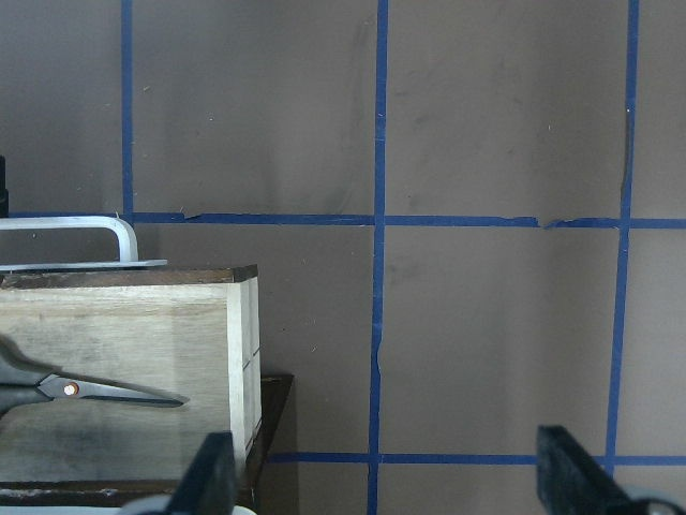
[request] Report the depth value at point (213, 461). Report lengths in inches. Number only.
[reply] 5.0
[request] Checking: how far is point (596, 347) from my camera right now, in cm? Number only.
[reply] 49.2
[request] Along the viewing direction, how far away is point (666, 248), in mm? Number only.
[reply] 484
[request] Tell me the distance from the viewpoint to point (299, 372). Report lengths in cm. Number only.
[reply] 49.5
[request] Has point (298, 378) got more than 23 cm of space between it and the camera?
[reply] yes
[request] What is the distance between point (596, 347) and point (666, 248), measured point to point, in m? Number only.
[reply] 0.117
